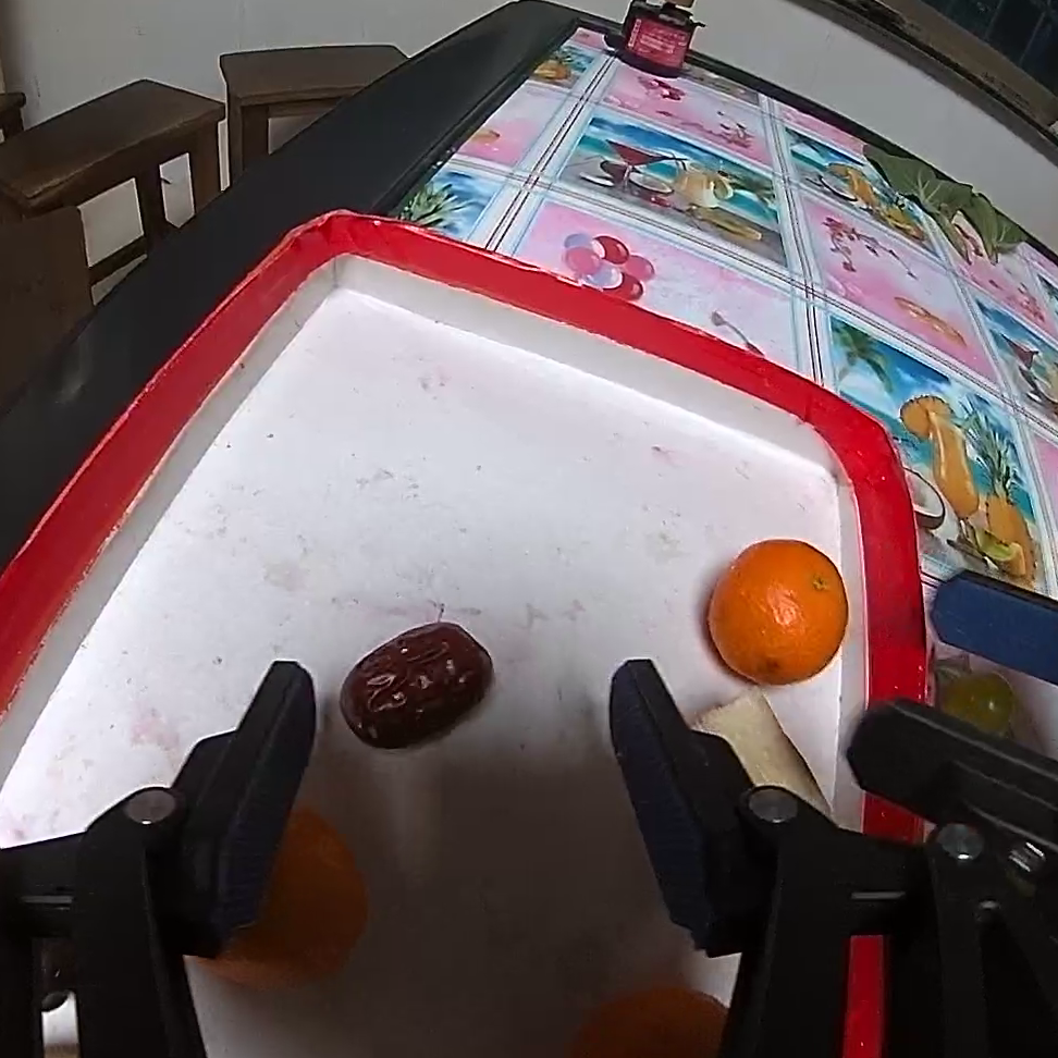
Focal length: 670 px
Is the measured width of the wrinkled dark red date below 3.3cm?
yes
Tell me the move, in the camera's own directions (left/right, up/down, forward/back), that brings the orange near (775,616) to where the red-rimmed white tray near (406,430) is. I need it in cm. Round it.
left by 9, then up by 5, then forward by 5
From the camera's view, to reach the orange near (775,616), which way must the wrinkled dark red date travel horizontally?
right
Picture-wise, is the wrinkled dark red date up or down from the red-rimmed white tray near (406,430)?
down
